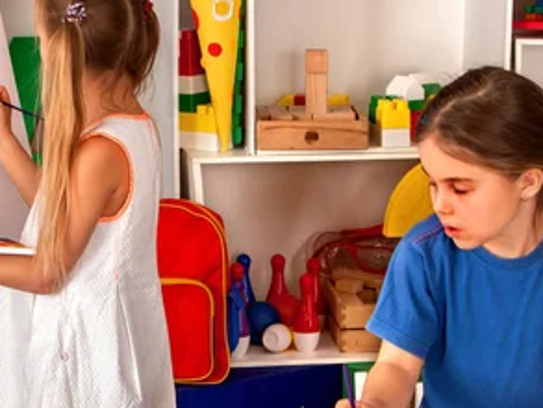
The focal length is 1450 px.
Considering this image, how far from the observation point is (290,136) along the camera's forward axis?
286 centimetres

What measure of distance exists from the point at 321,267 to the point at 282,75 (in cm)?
42

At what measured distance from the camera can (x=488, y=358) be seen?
2007 millimetres

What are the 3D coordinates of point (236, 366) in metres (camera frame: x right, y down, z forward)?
(-0.07, 0.32, 2.90)

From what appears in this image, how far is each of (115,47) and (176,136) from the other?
1.96 ft

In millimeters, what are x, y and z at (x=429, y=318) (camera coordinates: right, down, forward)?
(212, 154, 1974)

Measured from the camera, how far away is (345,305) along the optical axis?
2942mm

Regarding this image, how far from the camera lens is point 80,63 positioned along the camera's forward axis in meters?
2.27

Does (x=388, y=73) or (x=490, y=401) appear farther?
(x=388, y=73)

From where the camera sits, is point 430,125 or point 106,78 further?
point 106,78

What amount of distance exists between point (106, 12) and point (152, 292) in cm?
46

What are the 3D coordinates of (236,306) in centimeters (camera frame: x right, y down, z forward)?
(-7, 21, 290)

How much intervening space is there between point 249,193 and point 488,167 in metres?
1.31

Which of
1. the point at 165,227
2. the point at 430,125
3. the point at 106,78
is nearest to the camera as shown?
the point at 430,125

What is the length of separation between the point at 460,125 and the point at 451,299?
0.81 feet

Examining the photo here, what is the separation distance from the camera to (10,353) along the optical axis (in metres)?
2.38

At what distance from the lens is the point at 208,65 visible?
2.84 meters

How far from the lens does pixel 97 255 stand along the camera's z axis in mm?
2302

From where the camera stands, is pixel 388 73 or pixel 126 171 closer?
pixel 126 171

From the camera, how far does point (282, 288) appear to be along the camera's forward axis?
120 inches

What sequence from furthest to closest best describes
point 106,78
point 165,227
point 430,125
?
point 165,227 > point 106,78 > point 430,125

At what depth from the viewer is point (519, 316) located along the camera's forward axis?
1993mm

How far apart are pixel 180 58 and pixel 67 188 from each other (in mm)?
747
